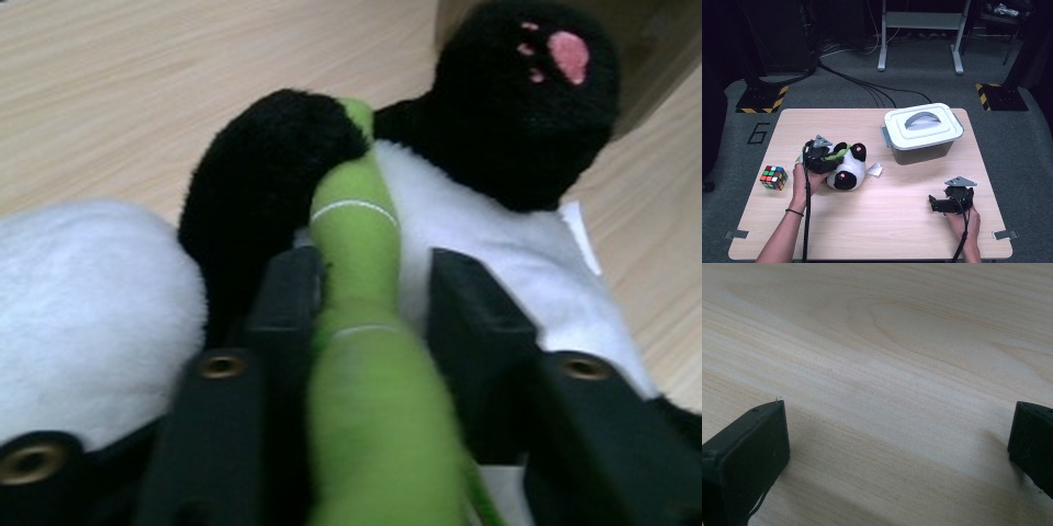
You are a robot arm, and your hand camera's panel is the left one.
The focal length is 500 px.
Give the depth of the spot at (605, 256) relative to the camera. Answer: approximately 23.3 cm
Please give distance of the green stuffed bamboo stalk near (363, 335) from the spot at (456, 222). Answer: approximately 6.4 cm
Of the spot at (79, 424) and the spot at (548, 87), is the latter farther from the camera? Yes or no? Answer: yes
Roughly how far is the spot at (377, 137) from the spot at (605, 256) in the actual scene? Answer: approximately 14.4 cm
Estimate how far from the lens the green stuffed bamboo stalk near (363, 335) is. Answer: approximately 7.7 cm
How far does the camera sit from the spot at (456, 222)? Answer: approximately 13.1 cm
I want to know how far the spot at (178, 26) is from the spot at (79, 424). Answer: approximately 28.9 cm
